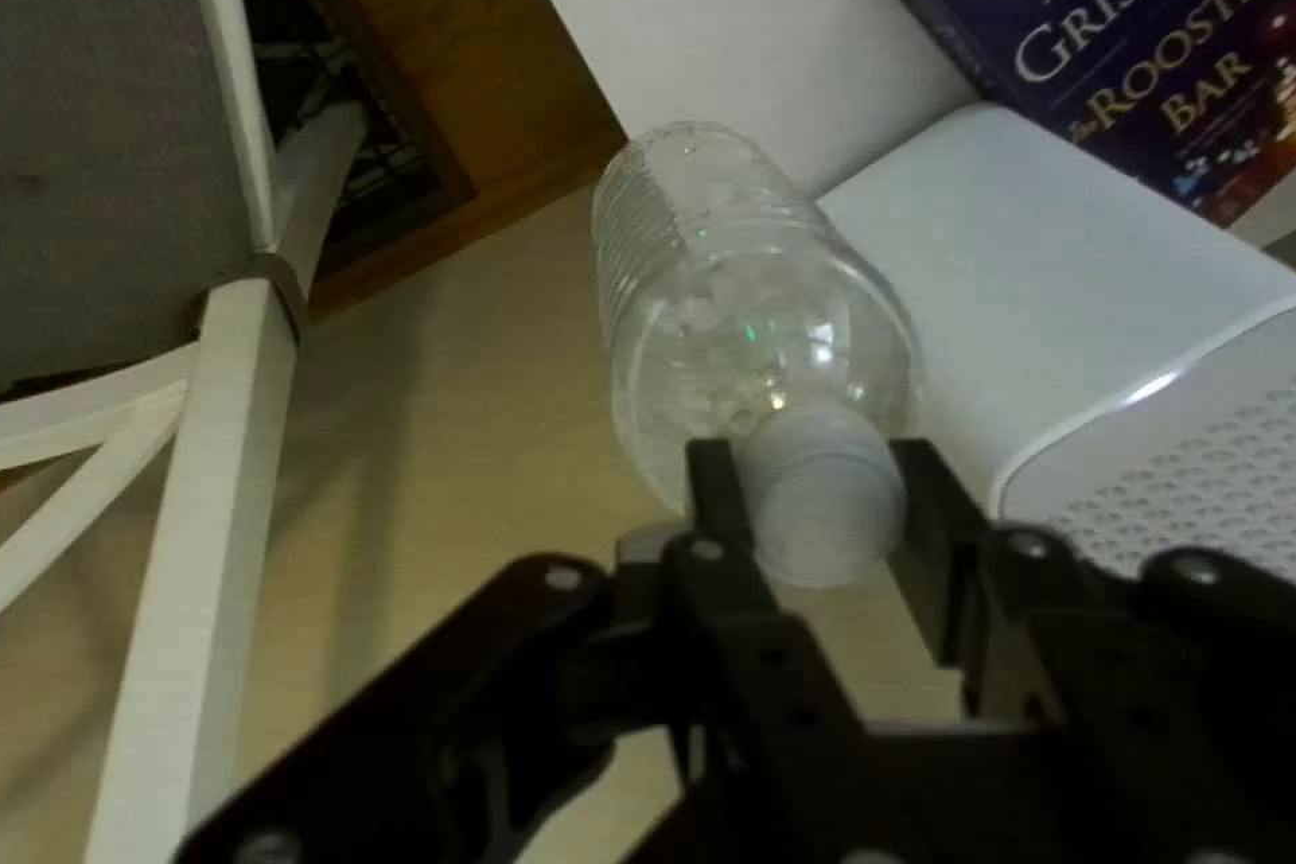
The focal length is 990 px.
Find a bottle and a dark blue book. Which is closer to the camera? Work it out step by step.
Bottle: at (754, 320), depth ≈ 18.7 cm
Dark blue book: at (1124, 14), depth ≈ 36.0 cm
Comparison: 18.7 < 36.0
Closer to the camera: bottle
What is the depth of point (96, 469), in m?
0.484
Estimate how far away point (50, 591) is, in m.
0.877
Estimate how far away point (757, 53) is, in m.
0.372
